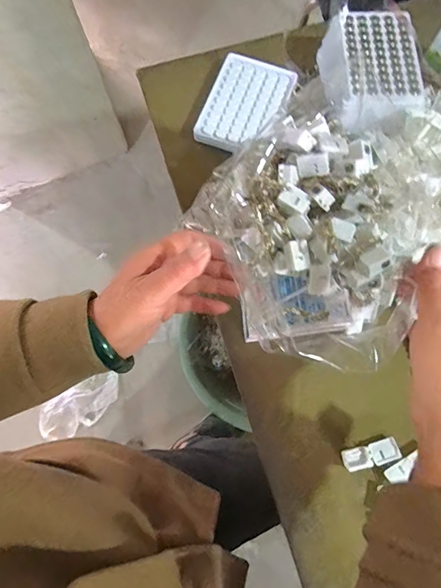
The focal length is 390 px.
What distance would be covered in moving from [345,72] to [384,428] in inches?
15.47

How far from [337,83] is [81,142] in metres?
0.912

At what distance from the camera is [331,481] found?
0.390m

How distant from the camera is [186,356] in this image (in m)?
0.946

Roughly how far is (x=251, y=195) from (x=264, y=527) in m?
0.503

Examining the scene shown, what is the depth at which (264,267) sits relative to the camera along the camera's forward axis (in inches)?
14.87

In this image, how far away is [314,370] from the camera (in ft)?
1.353

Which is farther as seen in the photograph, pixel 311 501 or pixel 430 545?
pixel 311 501

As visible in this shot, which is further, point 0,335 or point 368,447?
point 368,447

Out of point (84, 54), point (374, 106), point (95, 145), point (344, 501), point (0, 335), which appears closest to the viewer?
point (0, 335)

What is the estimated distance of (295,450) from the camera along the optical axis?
0.401 meters

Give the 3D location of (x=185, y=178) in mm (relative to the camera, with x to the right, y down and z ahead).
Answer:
(-45, -147, 491)

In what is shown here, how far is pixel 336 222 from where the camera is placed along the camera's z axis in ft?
1.158

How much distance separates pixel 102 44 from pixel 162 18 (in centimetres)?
26.7

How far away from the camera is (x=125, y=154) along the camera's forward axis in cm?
125.2

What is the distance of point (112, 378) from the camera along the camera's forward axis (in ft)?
3.600

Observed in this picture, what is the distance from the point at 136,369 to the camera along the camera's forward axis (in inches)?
42.51

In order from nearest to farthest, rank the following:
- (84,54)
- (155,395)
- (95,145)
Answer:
(84,54), (155,395), (95,145)

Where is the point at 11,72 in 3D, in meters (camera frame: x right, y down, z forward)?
(-0.464, -0.491, 0.847)

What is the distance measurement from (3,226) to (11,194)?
10.3 centimetres

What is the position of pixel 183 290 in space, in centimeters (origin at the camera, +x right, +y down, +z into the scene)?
(-3.4, -0.4, 35.7)

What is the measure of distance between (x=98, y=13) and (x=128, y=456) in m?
1.477

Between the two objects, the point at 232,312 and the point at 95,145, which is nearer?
the point at 232,312
